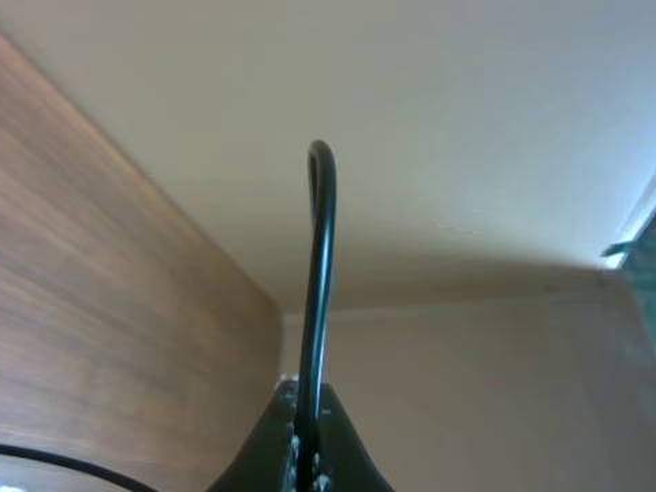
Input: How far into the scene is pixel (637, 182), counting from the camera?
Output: ~0.679 meters
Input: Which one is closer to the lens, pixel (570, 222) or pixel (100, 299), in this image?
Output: pixel (100, 299)
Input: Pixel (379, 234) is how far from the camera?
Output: ~0.803 meters
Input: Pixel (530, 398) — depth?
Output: ~0.891 meters
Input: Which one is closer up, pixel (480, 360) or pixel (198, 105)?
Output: pixel (198, 105)
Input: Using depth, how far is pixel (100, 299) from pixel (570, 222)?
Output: ~0.742 meters
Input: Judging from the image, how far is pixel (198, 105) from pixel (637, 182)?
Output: ~0.645 meters
